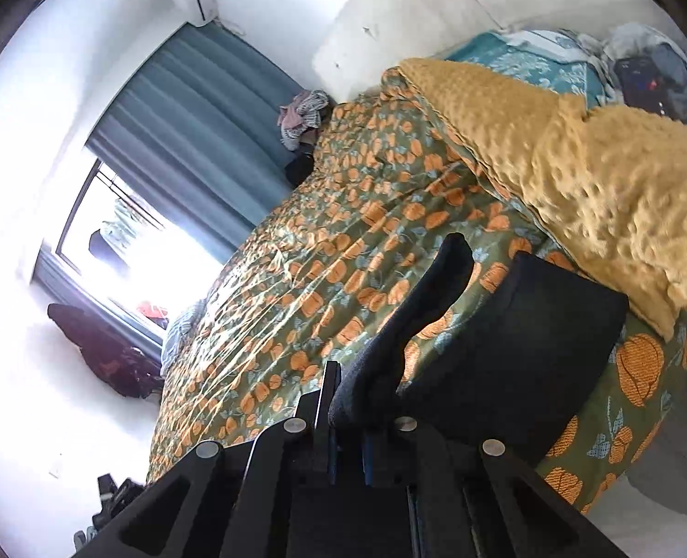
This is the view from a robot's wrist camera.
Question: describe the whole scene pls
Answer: The camera is tilted, looking across a bed with a green and orange patterned cover, with a dark piece of fabric near the gripper and a textured mustard blanket to the right. Behind the bed there's a bright window with blue-grey curtains and a pale wall. Some clothes or fabric are piled at the far edges of the bed, and something dark red hangs near the window.

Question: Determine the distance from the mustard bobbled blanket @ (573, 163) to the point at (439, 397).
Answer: 8.7 inches

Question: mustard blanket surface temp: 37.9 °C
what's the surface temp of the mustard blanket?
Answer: The mustard blanket's surface temp is 37.9 °C.

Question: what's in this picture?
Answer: A tilted view of a bedroom, with a black gripper in front of a bed that has a patterned cover, a folded dark cloth and a mustard blanket on it.

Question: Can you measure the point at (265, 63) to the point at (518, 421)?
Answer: 111.0 inches

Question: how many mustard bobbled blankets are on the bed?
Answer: Just one.

